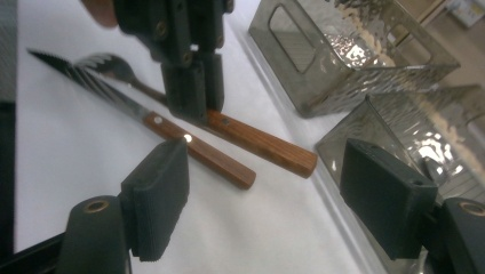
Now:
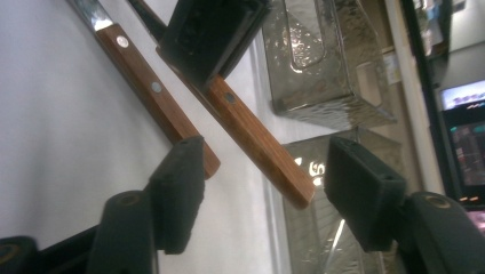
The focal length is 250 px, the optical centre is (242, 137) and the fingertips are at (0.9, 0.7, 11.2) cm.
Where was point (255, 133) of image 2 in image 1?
[249, 136]
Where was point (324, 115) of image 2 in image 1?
[354, 98]
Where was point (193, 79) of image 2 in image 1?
[195, 120]
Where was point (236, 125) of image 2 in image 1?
[233, 136]
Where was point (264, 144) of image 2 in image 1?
[259, 141]
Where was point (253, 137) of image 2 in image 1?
[248, 139]
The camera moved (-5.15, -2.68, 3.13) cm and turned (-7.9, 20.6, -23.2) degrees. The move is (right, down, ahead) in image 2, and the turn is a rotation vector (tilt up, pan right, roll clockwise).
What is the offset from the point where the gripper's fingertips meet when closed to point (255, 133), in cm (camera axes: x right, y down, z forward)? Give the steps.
Match in image 1: (249, 136)
Lens distortion: small
Without the rotation = (249, 136) rotated by (7.9, -20.6, 23.2) degrees = (165, 85)
Shift in x = 165 - 255 = -90 px
Pixels from centre = 165 - 242 = -77 px
Depth = (focal length * move right - pixels from centre * move ahead) / shift = (250 * (-5.15) - (-77) * 3.13) / (-90) = (-1287.5 - (-241.01)) / (-90) = -1046.49 / (-90) = 11.6 cm
Right of the camera = (x - centre x) * depth / focal length = (255 - 242) * 11.6 / 250 = 0.6 cm
Down from the camera = (y - centre y) * depth / focal length = (133 - 137) * 11.6 / 250 = -0.2 cm
Offset = (right, down, depth) - fingertips = (0.6, -0.2, 11.6) - (0.9, 0.7, 11.2) = (-0.3, -0.9, 0.4) cm
If I closed now, would that point be between the fingertips? maybe
